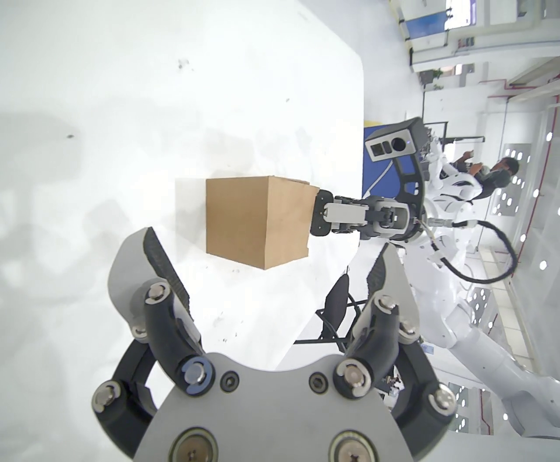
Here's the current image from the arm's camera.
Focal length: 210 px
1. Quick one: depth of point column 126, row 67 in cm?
It's 14.2 cm away.
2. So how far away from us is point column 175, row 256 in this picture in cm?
Looks like 19.9 cm.
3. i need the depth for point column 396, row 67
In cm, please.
Point column 396, row 67 sits about 395.8 cm away.
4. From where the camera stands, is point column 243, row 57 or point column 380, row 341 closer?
Point column 380, row 341 is nearer the lens.
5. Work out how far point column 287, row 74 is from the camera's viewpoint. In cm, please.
About 29.7 cm from the camera.
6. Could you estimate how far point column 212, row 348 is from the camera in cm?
Approximately 25.6 cm.
